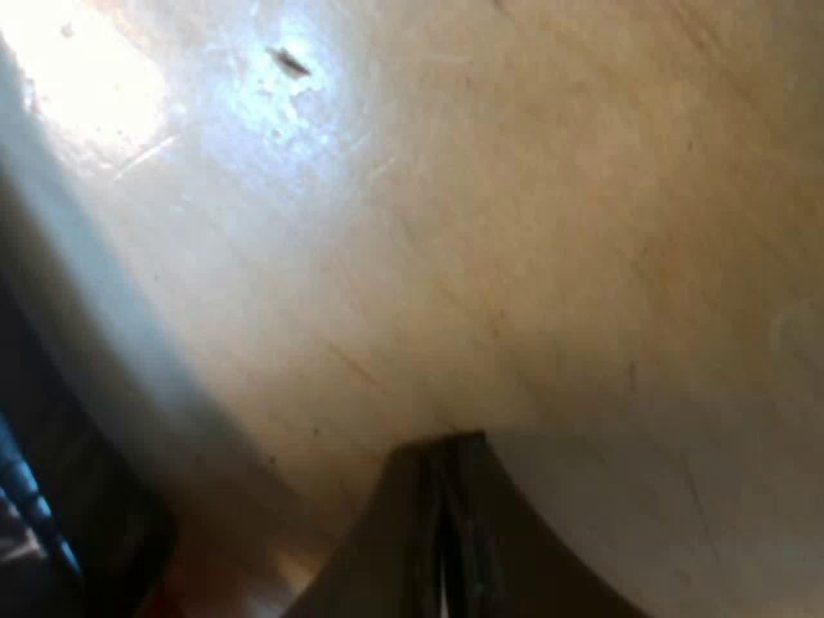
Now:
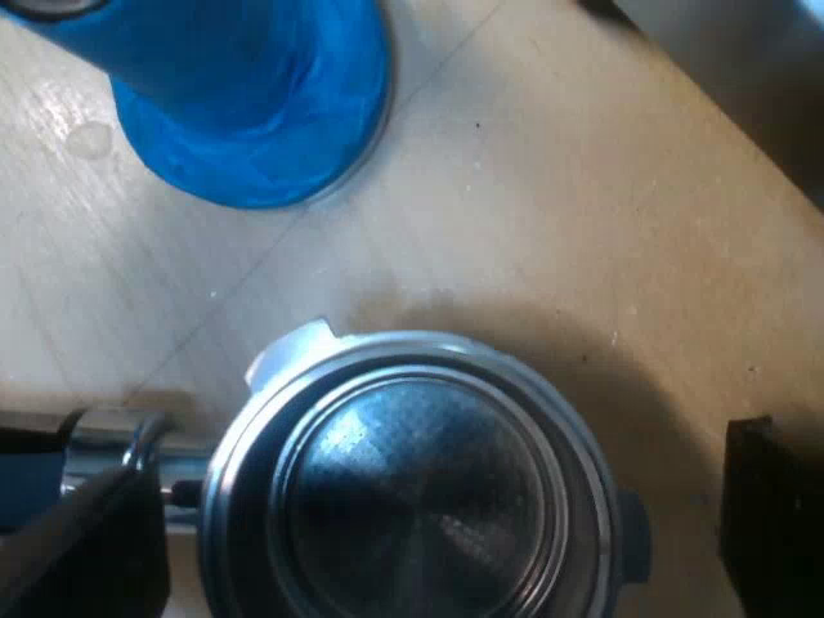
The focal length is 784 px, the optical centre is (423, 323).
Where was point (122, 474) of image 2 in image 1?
out of view
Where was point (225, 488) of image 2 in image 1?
out of view
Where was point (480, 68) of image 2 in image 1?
out of view
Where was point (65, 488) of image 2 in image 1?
out of view
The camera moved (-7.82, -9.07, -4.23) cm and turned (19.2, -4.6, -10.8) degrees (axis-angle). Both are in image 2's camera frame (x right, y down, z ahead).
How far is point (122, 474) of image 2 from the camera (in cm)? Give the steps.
Same point in image 1: out of view, so can't triangulate
Estimated depth ~ 10.4 cm
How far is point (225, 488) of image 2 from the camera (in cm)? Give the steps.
Same point in image 1: out of view, so can't triangulate
Estimated depth ~ 11.1 cm
